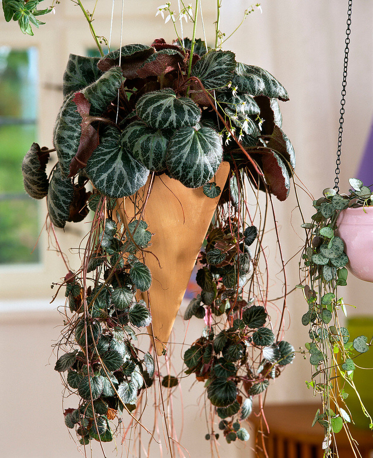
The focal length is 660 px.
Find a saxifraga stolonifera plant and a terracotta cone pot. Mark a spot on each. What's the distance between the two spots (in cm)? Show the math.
Saxifraga stolonifera plant: at (119, 162), depth ≈ 71.2 cm
Terracotta cone pot: at (173, 243), depth ≈ 77.2 cm
Difference across the image ≈ 10.7 cm
Depth difference = 77.2 − 71.2 = 6.0 cm
Distance = √(difference across the image² + depth difference²) = √(10.7² + 6.0²) = 12.3 cm
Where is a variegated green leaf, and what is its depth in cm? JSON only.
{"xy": [68, 134], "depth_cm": 70.0}
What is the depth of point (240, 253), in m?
0.841
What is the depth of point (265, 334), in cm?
83.1
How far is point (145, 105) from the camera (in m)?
0.705
